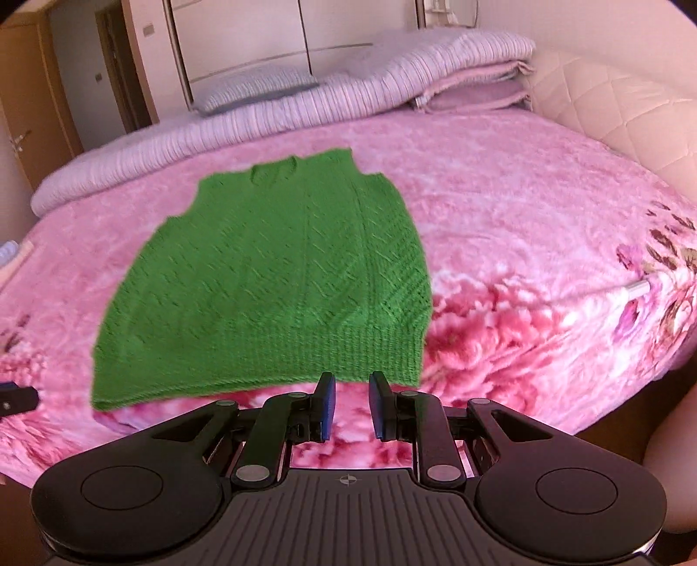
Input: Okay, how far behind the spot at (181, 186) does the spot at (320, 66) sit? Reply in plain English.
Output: The range offset of the spot at (320, 66) beyond the spot at (181, 186) is 40.1 inches.
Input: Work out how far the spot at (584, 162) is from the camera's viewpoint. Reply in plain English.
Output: Relative to the camera, the spot at (584, 162) sits at a depth of 20.3 inches.
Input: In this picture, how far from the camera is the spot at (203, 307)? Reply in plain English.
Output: The camera's distance to the spot at (203, 307) comes out to 12.6 inches.
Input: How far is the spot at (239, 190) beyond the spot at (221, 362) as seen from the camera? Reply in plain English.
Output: Taking the spot at (221, 362) as the reference, the spot at (239, 190) is farther away by 11.4 inches.
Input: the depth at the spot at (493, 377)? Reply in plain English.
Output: The spot at (493, 377) sits 12.2 inches from the camera.
